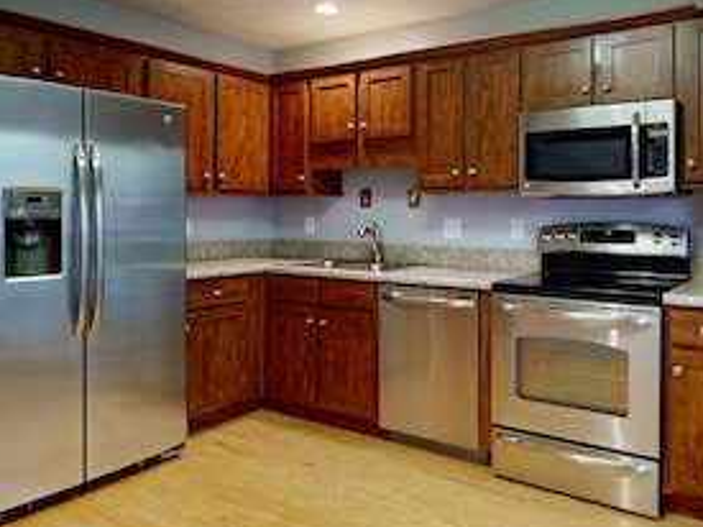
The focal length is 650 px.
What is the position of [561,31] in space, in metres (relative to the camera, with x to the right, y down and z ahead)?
(1.08, -1.19, 3.12)

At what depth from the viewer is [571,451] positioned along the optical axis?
9.38 feet

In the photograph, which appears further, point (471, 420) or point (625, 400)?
point (471, 420)

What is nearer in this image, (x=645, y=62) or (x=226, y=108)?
(x=645, y=62)

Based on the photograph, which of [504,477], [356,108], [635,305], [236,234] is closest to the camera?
[635,305]

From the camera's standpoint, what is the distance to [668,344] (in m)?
2.55

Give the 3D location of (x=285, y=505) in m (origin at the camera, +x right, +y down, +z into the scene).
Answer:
(-0.25, 1.02, 2.97)

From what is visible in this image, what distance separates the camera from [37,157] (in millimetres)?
2883

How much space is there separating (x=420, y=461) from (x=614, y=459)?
3.34ft

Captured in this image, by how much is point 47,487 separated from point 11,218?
3.71 feet

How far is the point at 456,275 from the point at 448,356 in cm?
47

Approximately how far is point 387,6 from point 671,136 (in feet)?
6.06

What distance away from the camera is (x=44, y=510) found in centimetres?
305

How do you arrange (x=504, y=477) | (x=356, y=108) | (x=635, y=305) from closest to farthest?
(x=635, y=305) < (x=504, y=477) < (x=356, y=108)

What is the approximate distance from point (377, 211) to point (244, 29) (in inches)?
58.3

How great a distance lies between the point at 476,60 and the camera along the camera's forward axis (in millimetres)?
3459

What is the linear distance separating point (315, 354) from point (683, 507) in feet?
6.93

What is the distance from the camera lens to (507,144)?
3373 millimetres

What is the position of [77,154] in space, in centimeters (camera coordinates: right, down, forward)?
(-115, -49, 300)

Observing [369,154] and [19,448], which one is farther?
[369,154]

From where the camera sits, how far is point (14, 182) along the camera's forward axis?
9.29ft

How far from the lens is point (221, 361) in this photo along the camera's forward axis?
3.95 metres

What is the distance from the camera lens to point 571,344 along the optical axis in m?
2.85
